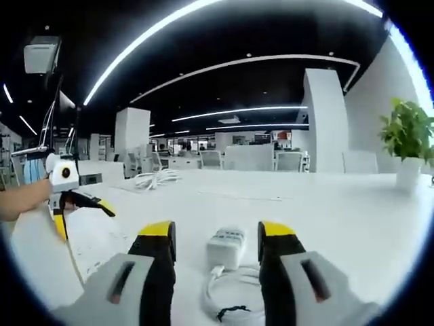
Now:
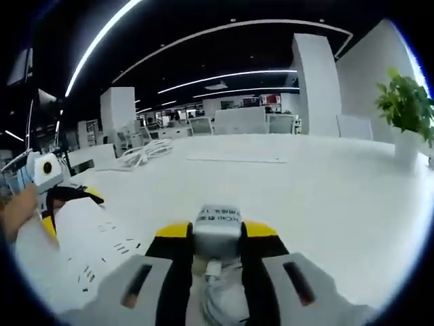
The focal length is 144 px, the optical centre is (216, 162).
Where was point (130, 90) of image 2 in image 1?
[146, 113]
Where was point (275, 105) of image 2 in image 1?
[286, 142]
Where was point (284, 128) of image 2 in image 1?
[292, 166]
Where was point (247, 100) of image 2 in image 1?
[259, 137]
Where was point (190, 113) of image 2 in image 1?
[201, 145]
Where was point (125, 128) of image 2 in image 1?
[137, 150]
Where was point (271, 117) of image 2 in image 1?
[280, 155]
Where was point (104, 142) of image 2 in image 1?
[115, 159]
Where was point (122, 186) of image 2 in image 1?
[132, 206]
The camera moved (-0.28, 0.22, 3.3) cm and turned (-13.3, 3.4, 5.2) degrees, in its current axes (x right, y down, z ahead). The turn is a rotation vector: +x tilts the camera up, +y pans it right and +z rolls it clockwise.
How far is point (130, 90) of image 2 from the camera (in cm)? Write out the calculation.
Same point in image 1: (146, 113)
Lens distortion: too large to triangulate
Estimated depth ≈ 324.8 cm
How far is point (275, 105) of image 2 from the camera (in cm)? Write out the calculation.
Same point in image 1: (286, 142)
Lens distortion: too large to triangulate
Estimated depth ≈ 441.4 cm
